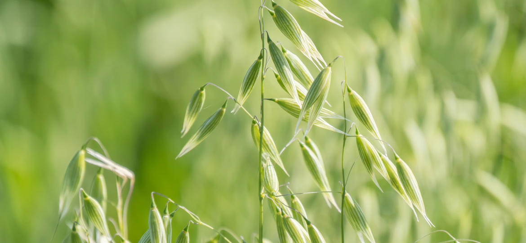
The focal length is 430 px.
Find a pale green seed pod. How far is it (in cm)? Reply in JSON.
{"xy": [411, 186], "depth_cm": 14.1}
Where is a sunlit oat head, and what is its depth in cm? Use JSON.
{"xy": [248, 83], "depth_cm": 13.1}
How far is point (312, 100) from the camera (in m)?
0.12
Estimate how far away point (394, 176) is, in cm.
14.3
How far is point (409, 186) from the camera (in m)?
0.14
